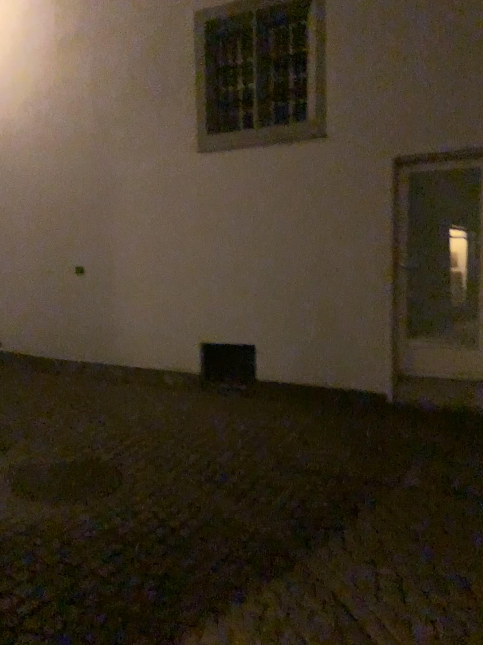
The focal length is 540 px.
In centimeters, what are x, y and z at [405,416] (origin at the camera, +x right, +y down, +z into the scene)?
(136, 82, 441)

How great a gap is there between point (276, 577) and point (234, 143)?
12.3ft

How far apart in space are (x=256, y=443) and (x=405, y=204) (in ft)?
7.81

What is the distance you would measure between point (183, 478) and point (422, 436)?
6.02 feet

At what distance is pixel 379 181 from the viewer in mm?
4473

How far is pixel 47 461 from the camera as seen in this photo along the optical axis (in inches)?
150

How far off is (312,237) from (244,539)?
2.78 m

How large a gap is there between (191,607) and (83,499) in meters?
1.29

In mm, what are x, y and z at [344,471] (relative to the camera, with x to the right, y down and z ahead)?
(690, 1029, 3543)

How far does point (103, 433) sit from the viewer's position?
431 centimetres

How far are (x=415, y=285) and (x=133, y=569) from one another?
3309 mm

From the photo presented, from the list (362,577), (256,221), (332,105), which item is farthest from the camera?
(256,221)

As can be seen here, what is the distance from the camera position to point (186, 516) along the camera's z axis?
3053 millimetres

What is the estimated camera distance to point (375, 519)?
2977 mm

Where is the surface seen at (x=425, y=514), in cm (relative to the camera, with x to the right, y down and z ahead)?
(104, 111, 300)

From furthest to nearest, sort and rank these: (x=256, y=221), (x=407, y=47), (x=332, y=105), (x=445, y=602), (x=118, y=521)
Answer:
(x=256, y=221) → (x=332, y=105) → (x=407, y=47) → (x=118, y=521) → (x=445, y=602)

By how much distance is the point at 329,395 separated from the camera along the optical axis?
480cm

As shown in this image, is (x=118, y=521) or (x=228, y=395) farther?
(x=228, y=395)

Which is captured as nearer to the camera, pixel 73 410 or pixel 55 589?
pixel 55 589

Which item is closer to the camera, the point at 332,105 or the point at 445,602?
the point at 445,602

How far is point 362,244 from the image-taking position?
4.59 meters

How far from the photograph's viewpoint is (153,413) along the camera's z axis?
4.70m

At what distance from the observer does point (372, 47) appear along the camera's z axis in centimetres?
440
